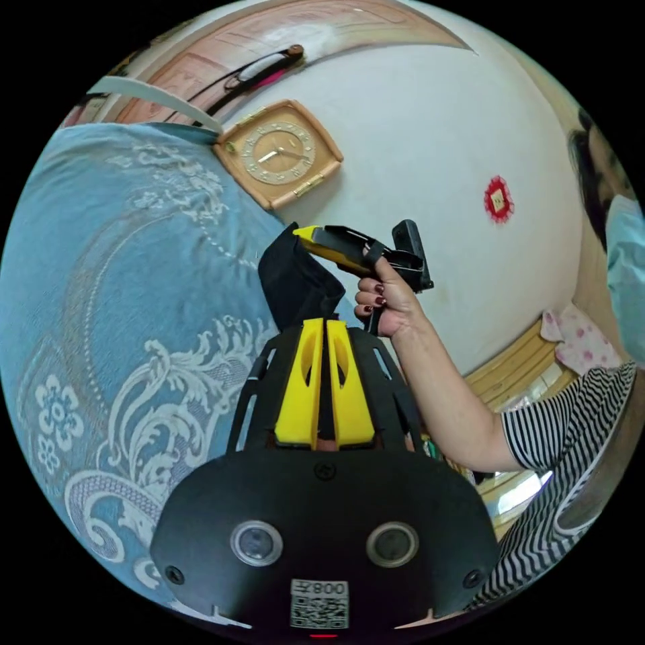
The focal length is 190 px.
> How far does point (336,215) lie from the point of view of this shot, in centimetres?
100.4 centimetres
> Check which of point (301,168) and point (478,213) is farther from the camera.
point (478,213)
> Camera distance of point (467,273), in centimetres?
125.9 centimetres
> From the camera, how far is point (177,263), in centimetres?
24.5 centimetres
